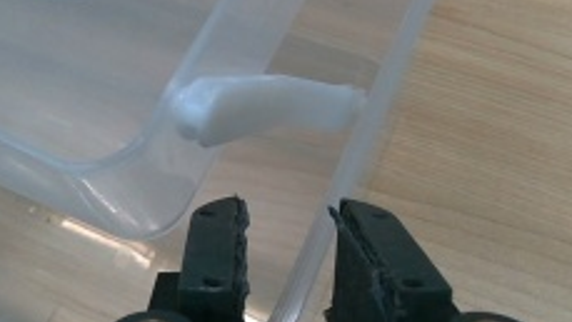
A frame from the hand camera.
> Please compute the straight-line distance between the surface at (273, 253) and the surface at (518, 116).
12.0 centimetres
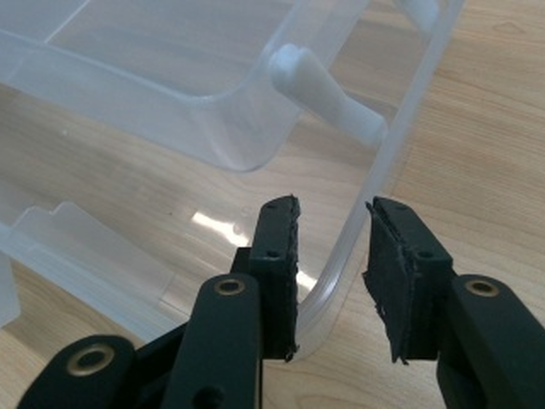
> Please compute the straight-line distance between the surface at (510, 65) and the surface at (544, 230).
12.2 centimetres
